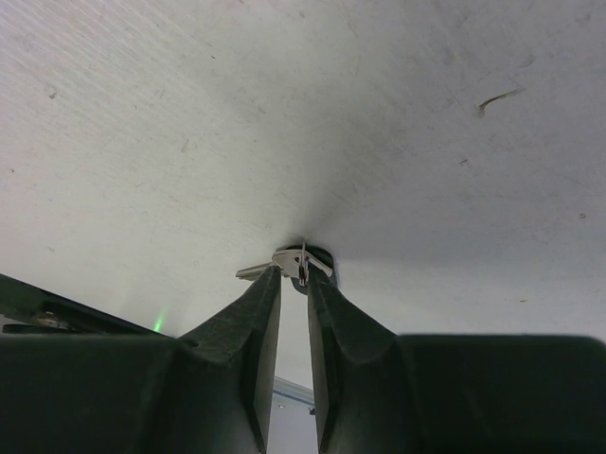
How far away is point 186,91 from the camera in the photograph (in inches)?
3.80

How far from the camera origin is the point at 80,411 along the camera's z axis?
2.9 centimetres

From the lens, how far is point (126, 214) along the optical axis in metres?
0.16

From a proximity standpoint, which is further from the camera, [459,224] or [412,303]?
[412,303]

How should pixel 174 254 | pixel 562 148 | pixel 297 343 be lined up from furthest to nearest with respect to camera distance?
pixel 297 343, pixel 174 254, pixel 562 148

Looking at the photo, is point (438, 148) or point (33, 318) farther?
point (33, 318)

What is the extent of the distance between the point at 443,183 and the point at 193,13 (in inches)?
3.10

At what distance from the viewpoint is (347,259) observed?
0.518 ft

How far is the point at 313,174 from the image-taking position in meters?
0.12

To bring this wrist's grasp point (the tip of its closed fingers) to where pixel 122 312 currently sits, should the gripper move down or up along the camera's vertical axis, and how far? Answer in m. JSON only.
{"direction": "down", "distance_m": 0.052}

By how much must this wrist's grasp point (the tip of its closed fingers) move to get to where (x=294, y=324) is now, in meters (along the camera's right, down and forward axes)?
(-0.002, 0.048, 0.103)

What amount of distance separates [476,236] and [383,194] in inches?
1.54

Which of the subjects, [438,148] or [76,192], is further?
[76,192]

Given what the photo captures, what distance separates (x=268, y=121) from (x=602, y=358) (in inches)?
3.40

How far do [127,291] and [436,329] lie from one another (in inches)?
7.82

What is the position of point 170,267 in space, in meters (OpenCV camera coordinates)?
(-0.069, 0.022, 0.199)

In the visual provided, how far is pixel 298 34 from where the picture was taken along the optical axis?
79 millimetres

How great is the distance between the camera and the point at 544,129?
0.09m

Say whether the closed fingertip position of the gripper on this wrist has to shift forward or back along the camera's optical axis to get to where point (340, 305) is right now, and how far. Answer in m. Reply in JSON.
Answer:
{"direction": "back", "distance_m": 0.050}

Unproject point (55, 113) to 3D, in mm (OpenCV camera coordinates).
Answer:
(-75, -34, 112)

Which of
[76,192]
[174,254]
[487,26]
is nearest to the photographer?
[487,26]

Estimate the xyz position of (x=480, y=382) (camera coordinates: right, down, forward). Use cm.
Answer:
(1.5, 1.3, 3.1)

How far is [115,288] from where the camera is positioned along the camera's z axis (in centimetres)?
24.9

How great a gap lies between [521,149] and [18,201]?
0.645ft

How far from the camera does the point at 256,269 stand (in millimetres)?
180

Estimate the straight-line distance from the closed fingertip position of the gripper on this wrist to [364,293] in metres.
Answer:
0.05

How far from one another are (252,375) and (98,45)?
84mm
